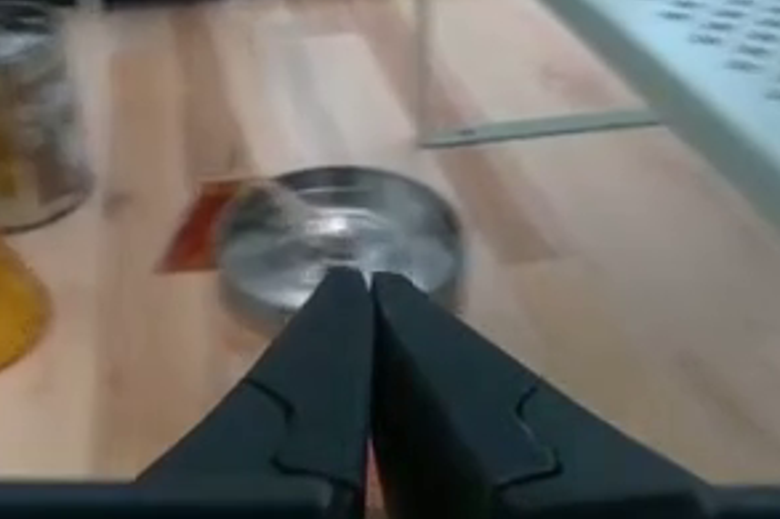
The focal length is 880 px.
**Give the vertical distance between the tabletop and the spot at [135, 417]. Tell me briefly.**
The spot at [135, 417] is 0 millimeters above the tabletop.

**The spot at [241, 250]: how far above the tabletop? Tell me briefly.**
The spot at [241, 250] is 86 millimeters above the tabletop.

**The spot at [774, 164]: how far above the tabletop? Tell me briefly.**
The spot at [774, 164] is 149 millimeters above the tabletop.

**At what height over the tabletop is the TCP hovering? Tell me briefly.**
To bring its tips level with the tabletop, the hand must descend 167 millimeters.

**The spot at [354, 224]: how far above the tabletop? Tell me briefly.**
The spot at [354, 224] is 87 millimeters above the tabletop.

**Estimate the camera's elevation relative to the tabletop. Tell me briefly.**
The lens's height over the tabletop is 240 millimeters.

